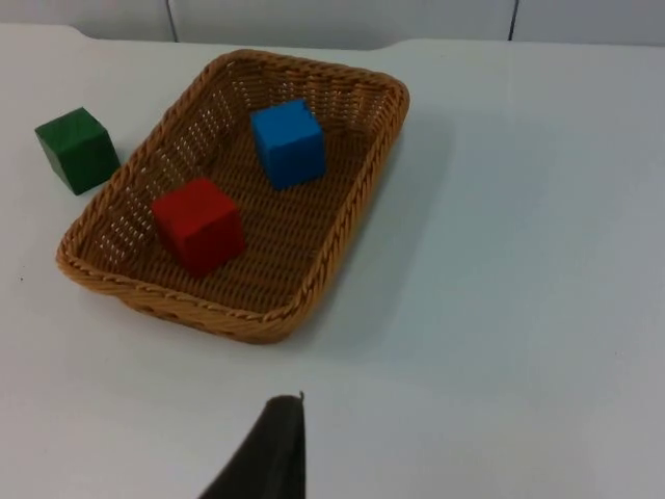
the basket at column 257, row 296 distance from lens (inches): 19.0
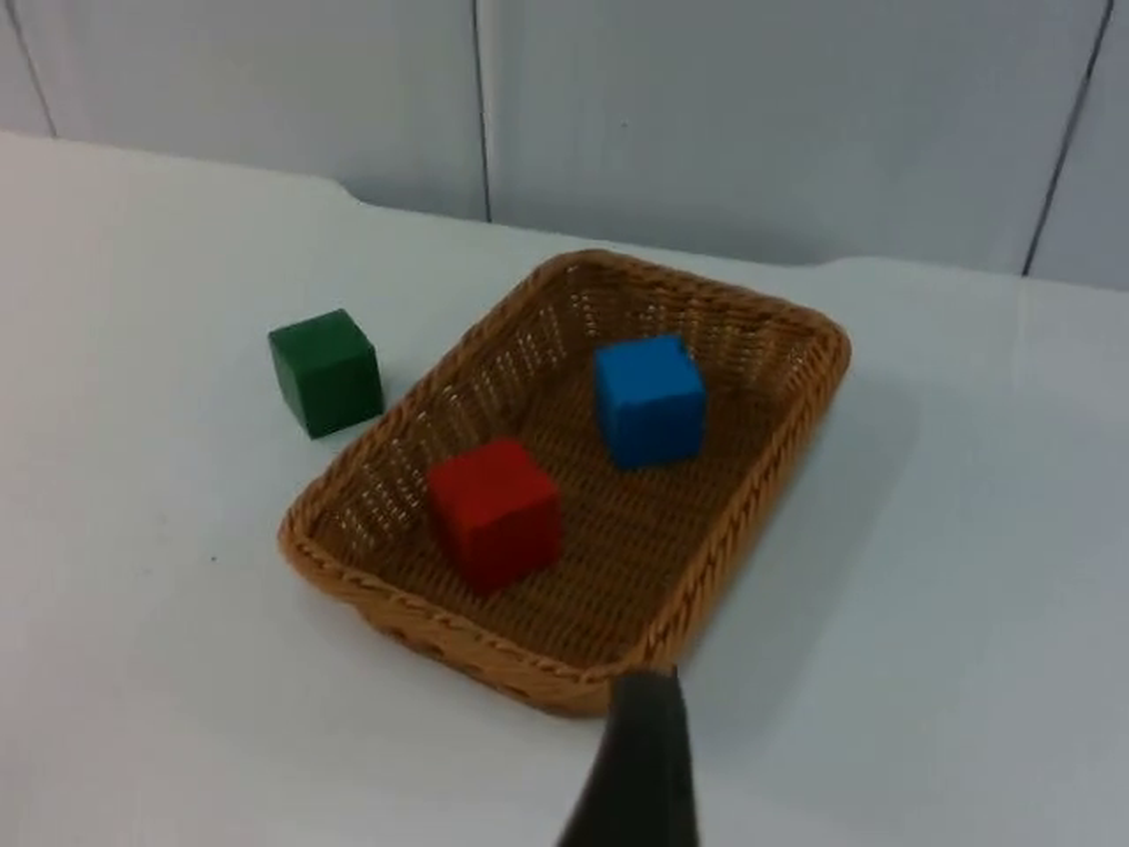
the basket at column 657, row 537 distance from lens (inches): 21.9
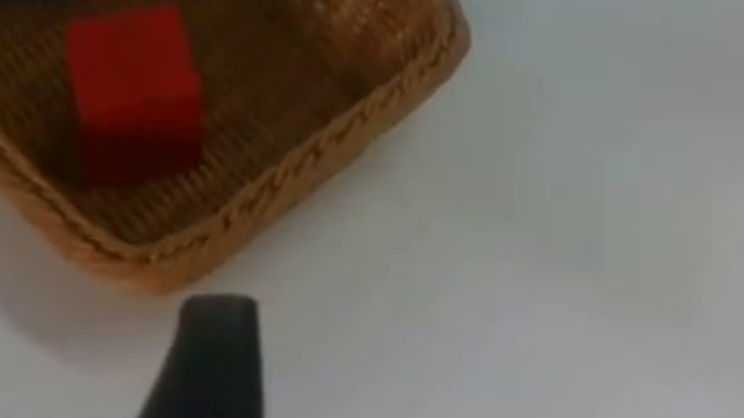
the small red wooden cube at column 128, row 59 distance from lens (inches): 21.4
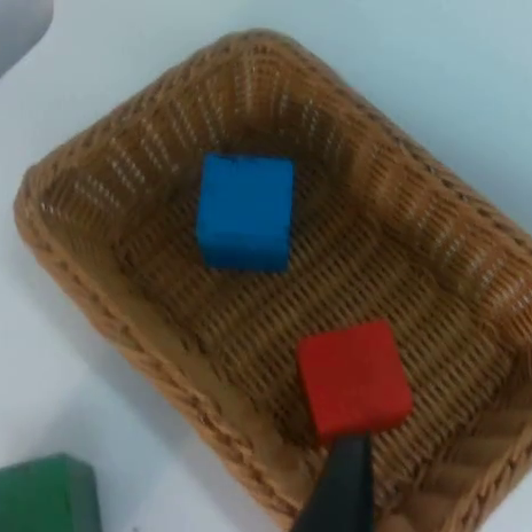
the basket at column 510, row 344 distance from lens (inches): 16.0
